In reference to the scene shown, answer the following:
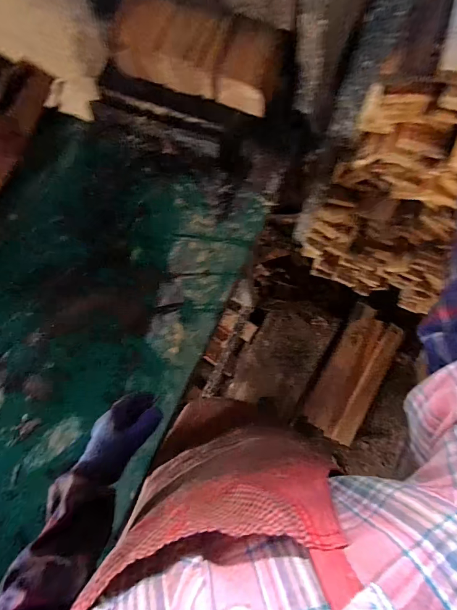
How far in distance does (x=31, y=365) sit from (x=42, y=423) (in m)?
0.111

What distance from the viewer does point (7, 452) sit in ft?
2.076

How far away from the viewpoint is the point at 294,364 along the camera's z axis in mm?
1436

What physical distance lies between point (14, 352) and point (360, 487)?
641 mm

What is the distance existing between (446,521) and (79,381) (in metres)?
0.605

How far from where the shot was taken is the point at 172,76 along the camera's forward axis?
0.669 m

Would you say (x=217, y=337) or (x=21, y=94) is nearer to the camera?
(x=21, y=94)

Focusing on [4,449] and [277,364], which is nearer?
[4,449]

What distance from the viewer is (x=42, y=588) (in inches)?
13.61

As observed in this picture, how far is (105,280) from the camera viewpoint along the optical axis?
66.7 centimetres

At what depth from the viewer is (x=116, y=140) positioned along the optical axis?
70.5cm

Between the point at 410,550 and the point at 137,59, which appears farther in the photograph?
the point at 137,59

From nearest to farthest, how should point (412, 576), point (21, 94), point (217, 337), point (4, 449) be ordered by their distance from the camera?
point (412, 576)
point (4, 449)
point (21, 94)
point (217, 337)

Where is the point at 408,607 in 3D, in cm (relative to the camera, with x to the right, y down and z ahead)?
(9.1, 15.4, 17.6)

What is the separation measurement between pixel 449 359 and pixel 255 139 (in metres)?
0.895

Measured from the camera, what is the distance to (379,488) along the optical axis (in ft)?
0.890

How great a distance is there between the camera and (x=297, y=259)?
1438 mm

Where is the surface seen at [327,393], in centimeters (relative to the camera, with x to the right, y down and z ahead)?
(40.7, 36.5, 143.1)

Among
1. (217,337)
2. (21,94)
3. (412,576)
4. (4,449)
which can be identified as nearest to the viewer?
(412,576)

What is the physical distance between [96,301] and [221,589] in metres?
0.554

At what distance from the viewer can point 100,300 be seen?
2.184 feet

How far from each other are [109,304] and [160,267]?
0.123 meters

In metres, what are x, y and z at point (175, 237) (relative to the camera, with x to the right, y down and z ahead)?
(-0.103, -0.128, 0.659)
